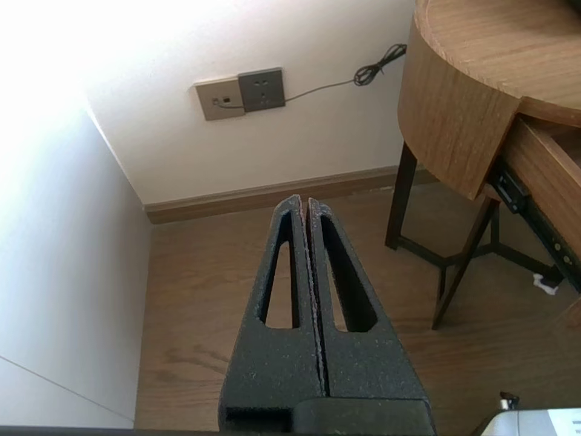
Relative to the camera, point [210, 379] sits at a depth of 902 mm.
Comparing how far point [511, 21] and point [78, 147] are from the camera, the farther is point [78, 147].
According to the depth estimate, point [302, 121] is 916 mm from the camera.
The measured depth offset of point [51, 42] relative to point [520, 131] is 271 mm.
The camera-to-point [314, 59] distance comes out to 787 mm.
